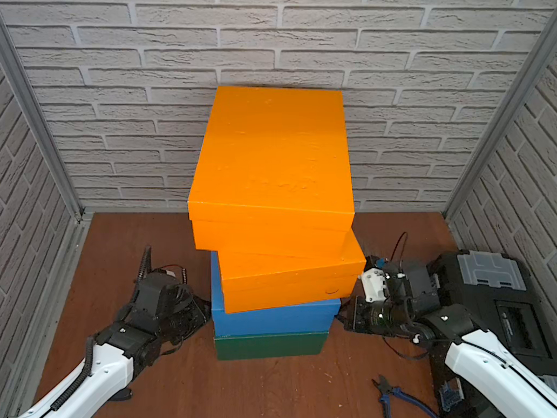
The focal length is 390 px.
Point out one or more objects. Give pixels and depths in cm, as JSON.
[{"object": "blue handled pliers", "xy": [386, 390], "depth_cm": 87.2}]
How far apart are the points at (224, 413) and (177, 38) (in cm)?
83.4
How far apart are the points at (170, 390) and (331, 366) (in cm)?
37.7
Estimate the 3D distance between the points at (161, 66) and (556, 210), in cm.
94.0
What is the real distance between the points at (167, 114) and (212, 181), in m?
0.496
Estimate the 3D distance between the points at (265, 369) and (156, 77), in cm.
74.3
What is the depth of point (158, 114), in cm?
101.9
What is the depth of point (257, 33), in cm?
86.0
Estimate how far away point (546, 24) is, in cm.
84.3
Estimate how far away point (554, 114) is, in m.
0.856
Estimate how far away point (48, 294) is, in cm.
109.0
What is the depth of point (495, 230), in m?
1.057
